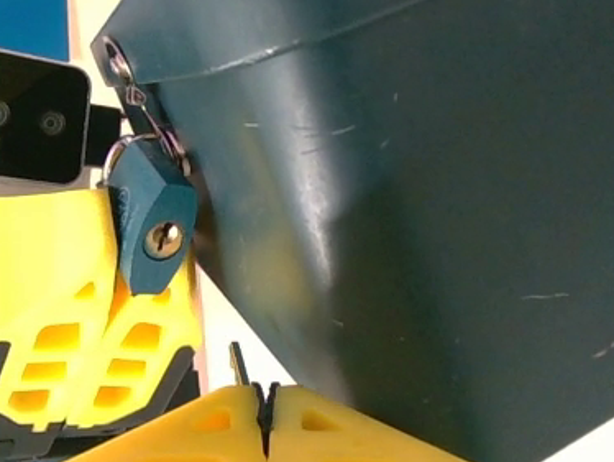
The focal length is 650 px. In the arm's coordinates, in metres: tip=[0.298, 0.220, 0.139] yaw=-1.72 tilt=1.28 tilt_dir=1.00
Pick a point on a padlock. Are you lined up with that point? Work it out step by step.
Padlock: pixel (151, 217)
Spot straight below the gripper: right of the picture
Offset right in the picture ≈ -0.036 m
Offset up in the picture ≈ 0.027 m
Picture right, in the arm's axes = (cos(yaw), sin(yaw)) = (cos(-1.72), sin(-1.72)) = (-0.149, -0.989)
Picture up, in the arm's axes = (-sin(yaw), cos(yaw)) = (0.989, -0.149)
Move = offset right × picture right + offset up × picture up = -0.036 × (-0.149, -0.989) + 0.027 × (0.989, -0.149) = (0.032, 0.032) m
New position = tip + move = (0.298, 0.220) + (0.032, 0.032) = (0.330, 0.252) m
Length of the move = √(0.032² + 0.032²) = 0.045 m
Lined up (within 0.02 m)? 0.045 ≥ 0.02, so no
